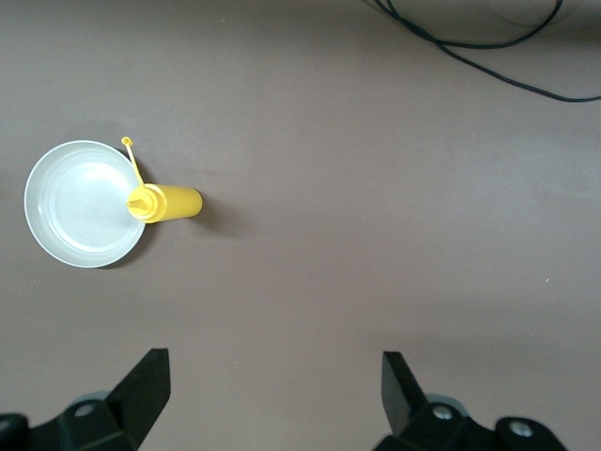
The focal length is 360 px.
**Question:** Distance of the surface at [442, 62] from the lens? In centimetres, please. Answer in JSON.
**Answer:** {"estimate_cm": 54.4}

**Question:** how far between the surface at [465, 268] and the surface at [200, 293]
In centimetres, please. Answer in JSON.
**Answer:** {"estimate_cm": 41.9}

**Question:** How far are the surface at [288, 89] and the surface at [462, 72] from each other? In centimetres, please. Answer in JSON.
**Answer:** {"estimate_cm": 26.3}

